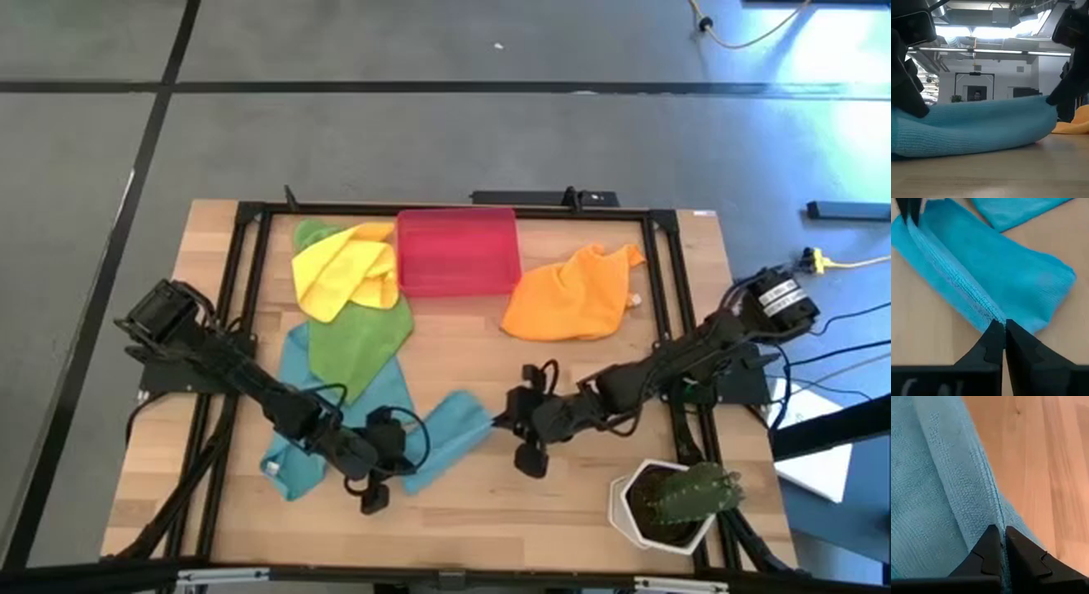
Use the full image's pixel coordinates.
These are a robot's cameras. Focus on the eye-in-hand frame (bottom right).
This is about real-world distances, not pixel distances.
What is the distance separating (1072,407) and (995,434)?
12.4 cm

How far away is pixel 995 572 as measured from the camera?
0.200 feet

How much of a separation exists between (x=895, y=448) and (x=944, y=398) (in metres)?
0.046

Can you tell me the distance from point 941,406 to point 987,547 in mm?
101

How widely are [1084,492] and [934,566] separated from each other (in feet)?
0.495

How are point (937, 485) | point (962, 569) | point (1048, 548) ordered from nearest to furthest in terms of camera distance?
point (962, 569) → point (937, 485) → point (1048, 548)

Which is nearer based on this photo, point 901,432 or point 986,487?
point 986,487

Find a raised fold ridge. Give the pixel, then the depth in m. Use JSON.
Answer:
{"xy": [994, 516], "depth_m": 0.106}

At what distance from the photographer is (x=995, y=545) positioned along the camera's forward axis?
8.1 cm

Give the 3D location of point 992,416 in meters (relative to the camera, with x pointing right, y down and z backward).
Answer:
(0.002, -0.072, -0.193)

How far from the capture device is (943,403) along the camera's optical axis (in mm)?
135

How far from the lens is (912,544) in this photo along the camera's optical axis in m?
0.112

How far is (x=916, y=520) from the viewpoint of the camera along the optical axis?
0.118m

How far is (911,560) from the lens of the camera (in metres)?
0.109

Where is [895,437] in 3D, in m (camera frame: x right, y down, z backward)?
(-0.065, -0.040, -0.140)

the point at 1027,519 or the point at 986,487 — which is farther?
the point at 1027,519

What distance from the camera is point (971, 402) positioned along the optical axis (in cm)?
19.1

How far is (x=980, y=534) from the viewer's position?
0.108m
